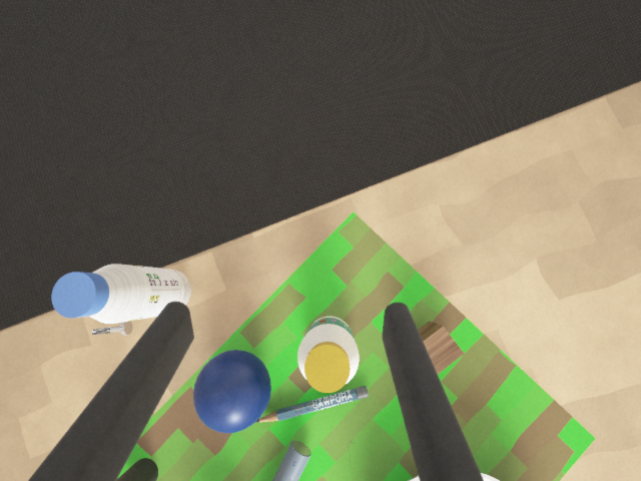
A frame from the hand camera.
Find the depth of the bolt at pixel [121, 328]. Answer in centimetres. Just the number. -> 31.9
Find the distance between the ball at pixel [231, 391] and the camera. Answer in centimetres. Just the number. -> 25.7
Can you tell how far the surface at [435, 356] is from the camera (centimetres)? Just the number. -> 27.6
For this image, determine the depth of the surface at [555, 121]. Answer in centimetres. Just the number. -> 34.3
What's the distance from my viewpoint to the pencil at pixel [316, 405] (centimetres)? Just the number. -> 30.5
Check whether the distance from the camera to the block at pixel [440, 346] is below 20 centimeters. Write 1 for yes and 0 for no. -> 0
Which object has the greater depth, the surface at [251, 265] or the bottle at pixel [328, 355]? -> surface at [251, 265]
What is the distance between the bolt at pixel [121, 328] and the ball at pixel [231, 391], measured point to point (centimetres)? Just the number. -> 14.3
